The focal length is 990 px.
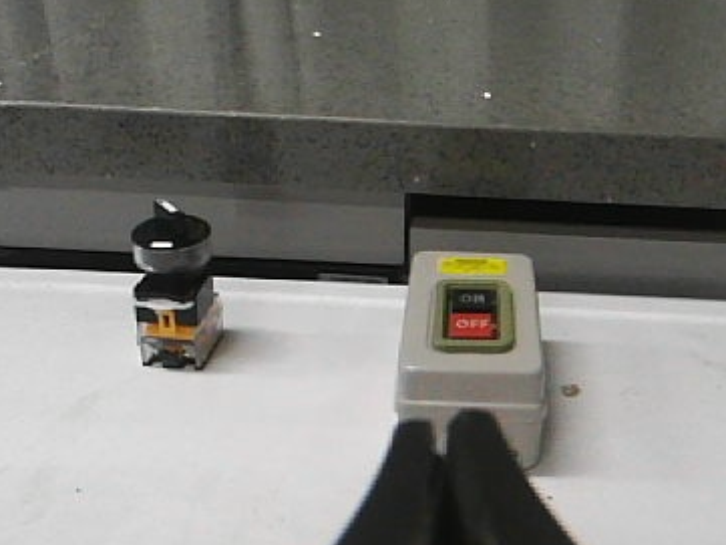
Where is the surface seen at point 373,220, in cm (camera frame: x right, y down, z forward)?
(0.5, -2.8, 52.4)

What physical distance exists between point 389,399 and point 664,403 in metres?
0.125

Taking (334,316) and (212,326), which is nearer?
(212,326)

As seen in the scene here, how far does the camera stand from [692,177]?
0.480 metres

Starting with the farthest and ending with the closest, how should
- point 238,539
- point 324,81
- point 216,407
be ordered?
point 324,81 → point 216,407 → point 238,539

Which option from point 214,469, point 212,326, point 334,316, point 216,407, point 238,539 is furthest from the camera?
point 334,316

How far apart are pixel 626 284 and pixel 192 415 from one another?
0.779 ft

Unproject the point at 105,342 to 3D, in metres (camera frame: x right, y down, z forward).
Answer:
(-0.124, 0.034, 0.494)

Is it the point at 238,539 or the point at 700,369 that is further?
the point at 700,369

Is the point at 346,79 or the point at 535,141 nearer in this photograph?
the point at 535,141

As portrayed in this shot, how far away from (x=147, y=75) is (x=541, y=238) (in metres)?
0.235

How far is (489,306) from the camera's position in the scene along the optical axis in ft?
1.378

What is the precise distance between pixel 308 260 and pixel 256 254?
29 millimetres

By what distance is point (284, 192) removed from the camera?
1.708ft

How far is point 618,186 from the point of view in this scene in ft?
1.602

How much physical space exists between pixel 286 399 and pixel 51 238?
0.191m

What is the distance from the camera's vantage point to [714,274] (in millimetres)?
514

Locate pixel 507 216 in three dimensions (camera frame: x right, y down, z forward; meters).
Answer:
(0.077, -0.030, 0.519)

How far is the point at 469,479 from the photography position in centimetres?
9.6

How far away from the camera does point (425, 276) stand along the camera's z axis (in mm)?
446

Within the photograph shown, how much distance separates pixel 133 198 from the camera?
0.538m

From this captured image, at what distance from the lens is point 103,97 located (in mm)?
520
